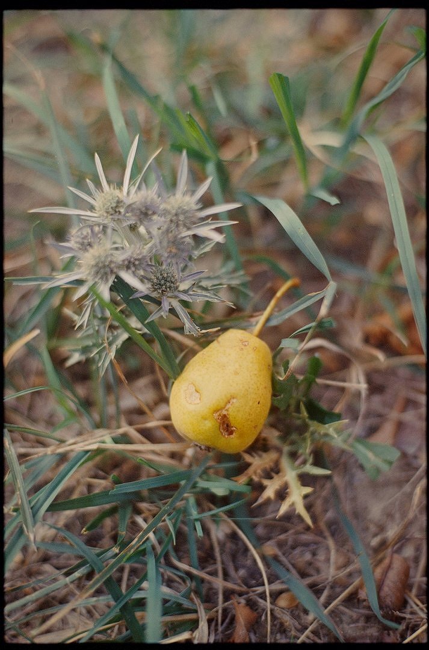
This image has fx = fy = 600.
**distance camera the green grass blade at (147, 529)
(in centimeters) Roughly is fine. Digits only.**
26

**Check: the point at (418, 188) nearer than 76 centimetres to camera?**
yes

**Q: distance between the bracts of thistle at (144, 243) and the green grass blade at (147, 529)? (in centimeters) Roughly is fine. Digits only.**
12

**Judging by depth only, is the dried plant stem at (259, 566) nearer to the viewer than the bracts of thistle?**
no

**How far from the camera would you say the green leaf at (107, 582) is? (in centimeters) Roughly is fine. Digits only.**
26

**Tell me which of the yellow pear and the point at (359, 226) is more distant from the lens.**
point at (359, 226)

